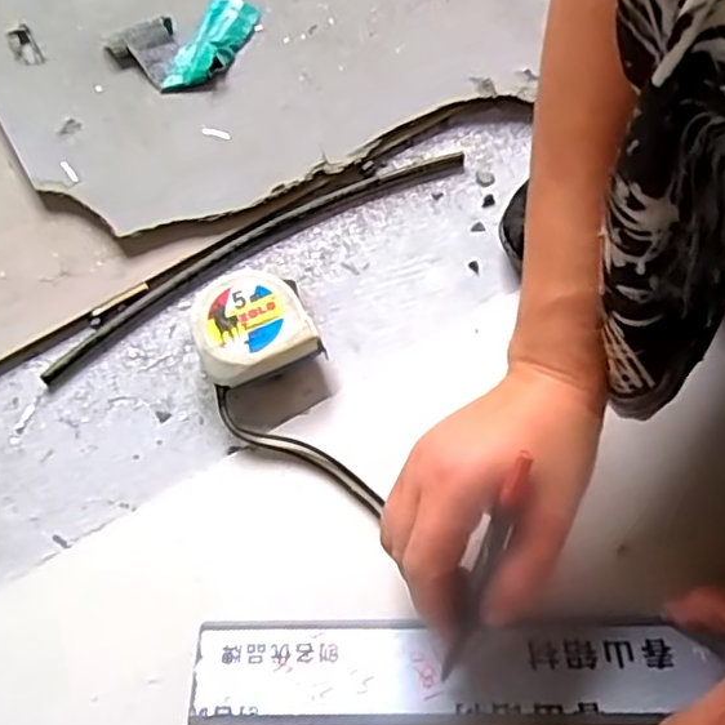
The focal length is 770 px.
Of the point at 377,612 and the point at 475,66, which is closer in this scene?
the point at 377,612

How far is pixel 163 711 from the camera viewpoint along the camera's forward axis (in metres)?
0.395

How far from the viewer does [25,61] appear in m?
0.572

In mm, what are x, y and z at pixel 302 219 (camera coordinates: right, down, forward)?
(-41, -97, 520)

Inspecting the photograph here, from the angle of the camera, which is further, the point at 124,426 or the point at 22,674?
the point at 124,426

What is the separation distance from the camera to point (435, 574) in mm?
331

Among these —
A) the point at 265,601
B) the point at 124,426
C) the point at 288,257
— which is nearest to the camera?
the point at 265,601

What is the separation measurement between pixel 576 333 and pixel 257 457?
200 mm

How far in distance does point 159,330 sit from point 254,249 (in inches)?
3.27

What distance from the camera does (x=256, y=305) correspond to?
460 millimetres

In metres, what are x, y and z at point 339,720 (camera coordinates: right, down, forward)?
(-0.011, 0.174, 0.372)

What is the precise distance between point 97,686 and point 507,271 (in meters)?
0.344

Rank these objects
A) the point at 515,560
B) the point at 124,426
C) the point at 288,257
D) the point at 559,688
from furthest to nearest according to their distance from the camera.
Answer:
the point at 288,257, the point at 124,426, the point at 559,688, the point at 515,560

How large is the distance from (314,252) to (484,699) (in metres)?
0.291

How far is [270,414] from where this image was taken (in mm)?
466

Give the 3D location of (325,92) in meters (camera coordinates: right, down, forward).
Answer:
(-0.027, -0.195, 0.554)

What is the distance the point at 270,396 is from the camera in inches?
18.43

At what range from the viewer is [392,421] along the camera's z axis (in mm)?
466

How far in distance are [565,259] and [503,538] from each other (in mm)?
128

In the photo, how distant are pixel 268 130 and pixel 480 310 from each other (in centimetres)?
19.7

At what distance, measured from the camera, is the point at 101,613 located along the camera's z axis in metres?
0.418

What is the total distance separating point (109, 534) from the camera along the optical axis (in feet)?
1.435

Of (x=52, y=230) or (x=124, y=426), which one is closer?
(x=124, y=426)
